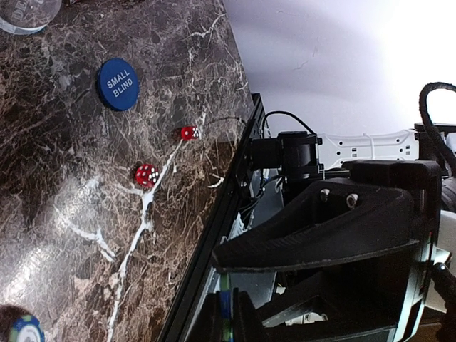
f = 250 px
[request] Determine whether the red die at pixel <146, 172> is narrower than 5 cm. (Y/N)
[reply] Y
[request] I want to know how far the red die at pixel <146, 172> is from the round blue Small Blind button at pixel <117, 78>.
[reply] 8.8 cm
